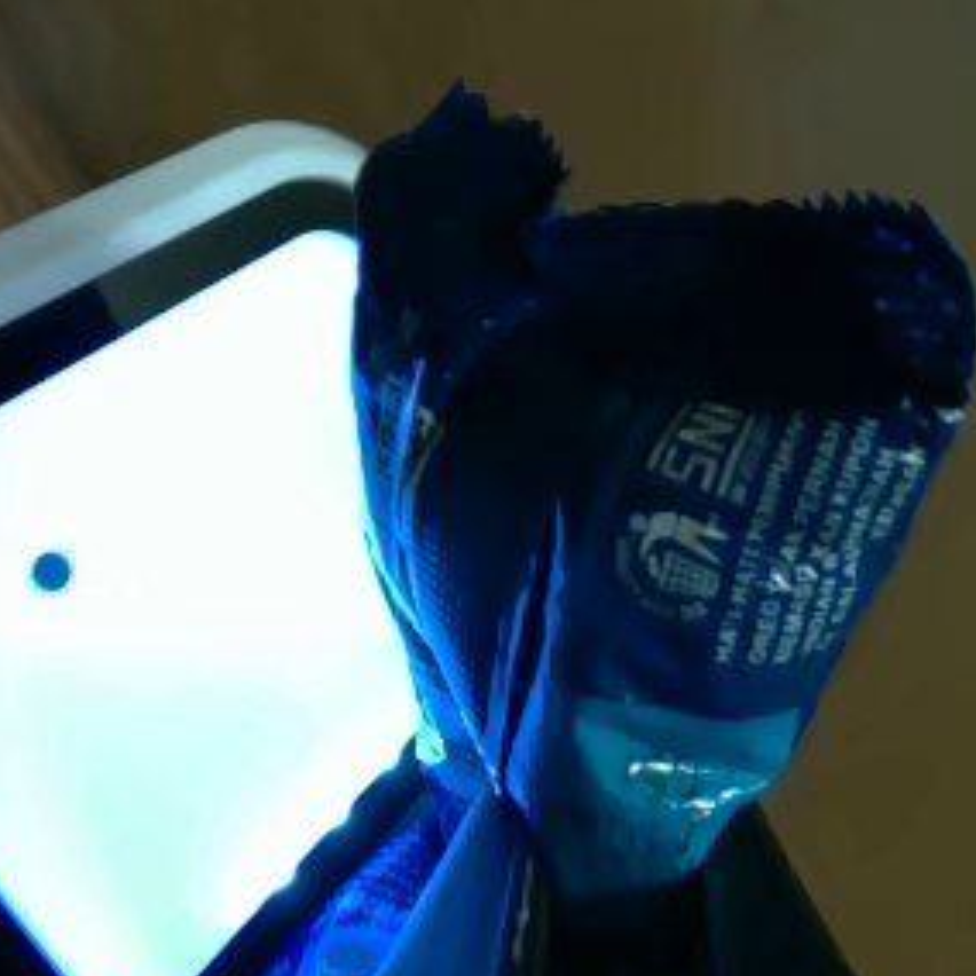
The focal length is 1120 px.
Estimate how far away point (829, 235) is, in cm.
7.4
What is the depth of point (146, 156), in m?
0.22
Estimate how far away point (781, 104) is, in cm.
19.5
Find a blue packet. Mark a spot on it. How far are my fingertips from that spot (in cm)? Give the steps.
Where the fingertips would meet: pixel (613, 823), depth: about 9.5 cm
Blue packet: pixel (661, 383), depth: about 7.4 cm
Forward = object depth - fingertip depth = 7.4 - 9.5 = -2.1 cm
Right of the fingertips: about 0.3 cm
Down from the fingertips: about -3.7 cm
Straight-line distance = sqrt(forward^2 + right^2 + down^2) = sqrt((-2.1)^2 + 0.3^2 + (-3.7)^2) = 4.3 cm
